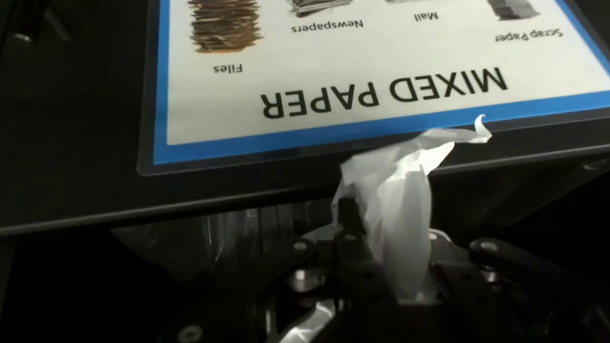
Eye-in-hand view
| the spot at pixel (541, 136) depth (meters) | 0.195 |
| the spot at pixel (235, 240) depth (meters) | 0.487 |
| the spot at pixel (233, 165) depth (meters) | 0.184 |
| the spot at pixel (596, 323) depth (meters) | 0.091 |
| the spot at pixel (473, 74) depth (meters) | 0.214 |
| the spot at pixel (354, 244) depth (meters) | 0.122 |
